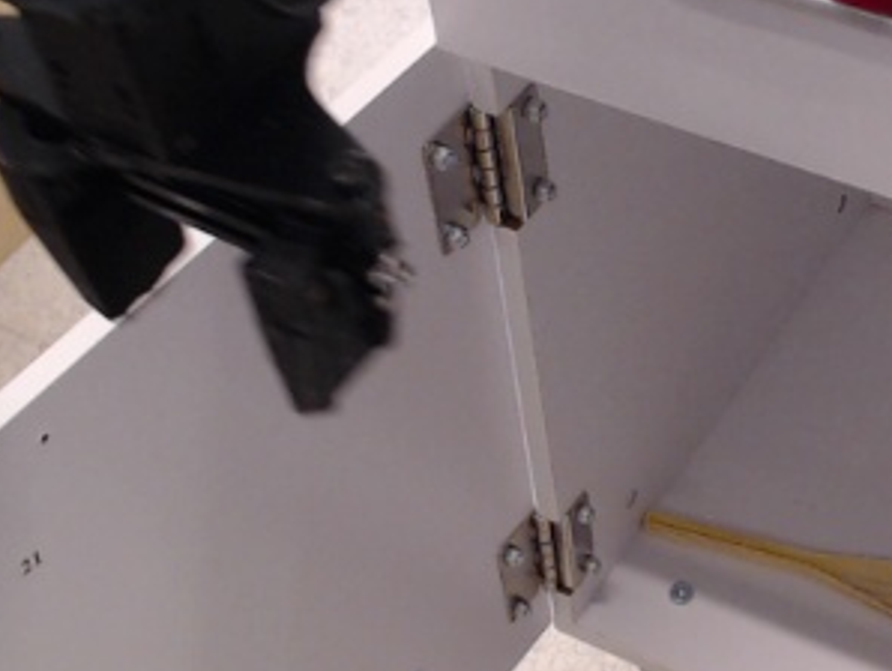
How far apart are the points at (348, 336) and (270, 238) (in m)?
0.037
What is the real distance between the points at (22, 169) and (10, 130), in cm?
0.9
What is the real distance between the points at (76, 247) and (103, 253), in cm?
0.9
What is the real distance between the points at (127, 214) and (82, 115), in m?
0.053
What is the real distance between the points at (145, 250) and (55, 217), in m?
0.031
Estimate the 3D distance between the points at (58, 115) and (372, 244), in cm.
6.5
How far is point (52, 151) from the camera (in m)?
0.362
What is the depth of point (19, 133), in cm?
36.0
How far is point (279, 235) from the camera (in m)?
0.339
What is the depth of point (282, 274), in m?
0.336
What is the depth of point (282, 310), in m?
0.344
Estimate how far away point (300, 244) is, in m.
0.338
